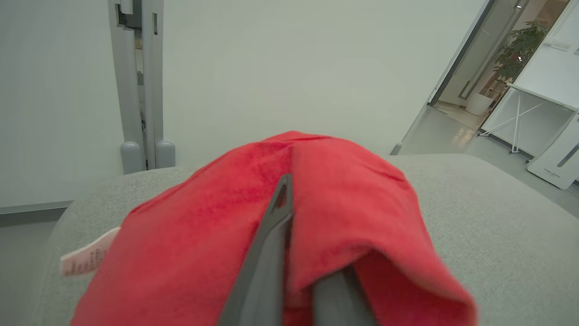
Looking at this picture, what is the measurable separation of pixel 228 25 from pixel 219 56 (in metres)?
0.06

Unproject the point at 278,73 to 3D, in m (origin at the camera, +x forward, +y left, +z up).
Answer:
(0.550, 0.028, 0.222)

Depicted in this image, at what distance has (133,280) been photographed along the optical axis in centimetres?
7.9

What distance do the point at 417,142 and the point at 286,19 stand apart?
1.96 metres

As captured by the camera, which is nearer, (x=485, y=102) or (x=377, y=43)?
(x=377, y=43)

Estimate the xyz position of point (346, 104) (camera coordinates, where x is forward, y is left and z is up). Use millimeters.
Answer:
(716, -184, 189)

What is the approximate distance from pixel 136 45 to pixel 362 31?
527 mm

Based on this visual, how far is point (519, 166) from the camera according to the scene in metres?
2.35

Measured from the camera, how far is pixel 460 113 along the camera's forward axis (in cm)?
359.2

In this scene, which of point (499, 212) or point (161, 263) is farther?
point (499, 212)

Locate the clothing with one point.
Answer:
(226, 236)

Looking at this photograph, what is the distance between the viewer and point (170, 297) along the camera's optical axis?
73mm

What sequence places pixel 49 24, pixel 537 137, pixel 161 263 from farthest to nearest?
pixel 537 137, pixel 49 24, pixel 161 263

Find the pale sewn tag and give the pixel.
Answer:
(88, 258)

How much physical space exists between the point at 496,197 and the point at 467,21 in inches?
25.20

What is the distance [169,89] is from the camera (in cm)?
46.4

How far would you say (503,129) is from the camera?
2807 mm

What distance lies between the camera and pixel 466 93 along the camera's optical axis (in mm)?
3669

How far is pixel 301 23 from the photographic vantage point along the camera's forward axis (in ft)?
1.64
